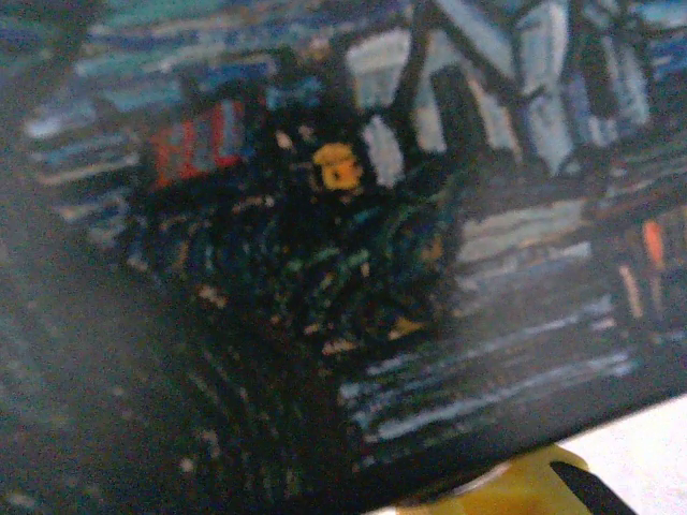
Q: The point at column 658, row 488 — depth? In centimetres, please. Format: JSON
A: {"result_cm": 16.4}
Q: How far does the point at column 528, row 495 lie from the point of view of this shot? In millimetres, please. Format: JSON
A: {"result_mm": 55}
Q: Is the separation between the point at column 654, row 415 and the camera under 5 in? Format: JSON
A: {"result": false}
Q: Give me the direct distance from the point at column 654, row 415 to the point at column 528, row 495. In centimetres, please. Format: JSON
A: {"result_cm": 14.4}
